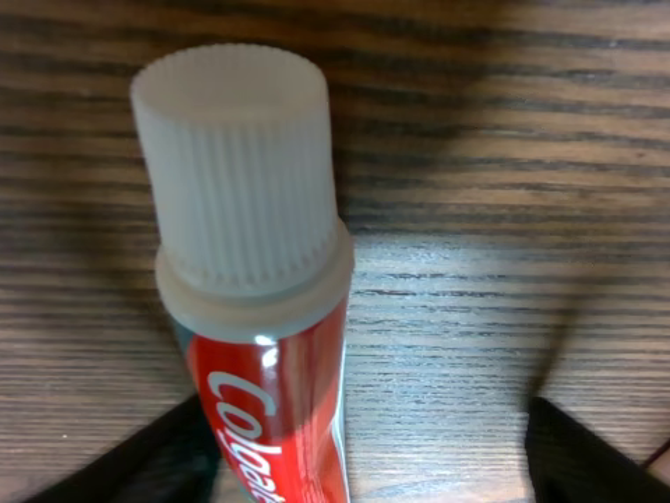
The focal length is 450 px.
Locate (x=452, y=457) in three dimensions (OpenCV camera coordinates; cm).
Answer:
(3.0, 5.2, 11.2)

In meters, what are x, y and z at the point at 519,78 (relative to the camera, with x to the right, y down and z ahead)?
(0.021, -0.019, 0.049)

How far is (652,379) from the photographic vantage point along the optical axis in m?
0.085

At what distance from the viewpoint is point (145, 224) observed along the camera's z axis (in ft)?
0.222

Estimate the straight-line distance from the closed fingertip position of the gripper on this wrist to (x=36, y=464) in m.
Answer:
0.093

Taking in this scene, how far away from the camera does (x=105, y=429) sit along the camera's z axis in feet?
0.362

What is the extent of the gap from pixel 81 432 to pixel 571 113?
0.121m

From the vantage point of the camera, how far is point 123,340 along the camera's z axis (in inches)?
3.40

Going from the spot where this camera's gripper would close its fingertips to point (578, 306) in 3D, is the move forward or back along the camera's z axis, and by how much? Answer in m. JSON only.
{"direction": "back", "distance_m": 0.022}

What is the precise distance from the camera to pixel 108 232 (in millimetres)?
69

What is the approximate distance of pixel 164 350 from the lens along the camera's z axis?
88mm

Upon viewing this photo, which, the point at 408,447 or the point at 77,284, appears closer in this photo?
the point at 77,284

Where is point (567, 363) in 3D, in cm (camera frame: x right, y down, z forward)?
(4.5, 2.2, 8.4)

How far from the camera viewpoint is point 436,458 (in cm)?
11.3

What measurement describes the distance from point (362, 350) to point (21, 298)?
0.192ft

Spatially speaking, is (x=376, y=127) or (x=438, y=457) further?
(x=438, y=457)

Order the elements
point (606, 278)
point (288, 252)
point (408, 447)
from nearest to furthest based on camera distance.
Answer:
1. point (288, 252)
2. point (606, 278)
3. point (408, 447)

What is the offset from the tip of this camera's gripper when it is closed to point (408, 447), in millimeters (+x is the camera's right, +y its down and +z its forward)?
(11, 14, 15)

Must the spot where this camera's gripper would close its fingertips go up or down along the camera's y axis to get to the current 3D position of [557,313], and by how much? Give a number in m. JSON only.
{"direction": "up", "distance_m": 0.023}

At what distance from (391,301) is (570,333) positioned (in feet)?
0.109

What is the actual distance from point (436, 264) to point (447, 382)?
0.033 meters

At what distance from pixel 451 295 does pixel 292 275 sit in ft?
0.115

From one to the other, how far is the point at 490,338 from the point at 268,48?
60 mm

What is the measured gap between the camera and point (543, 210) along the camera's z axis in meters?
0.061

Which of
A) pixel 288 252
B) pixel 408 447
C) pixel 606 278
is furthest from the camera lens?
pixel 408 447

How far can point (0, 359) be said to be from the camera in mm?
93

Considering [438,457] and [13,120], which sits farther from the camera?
[438,457]
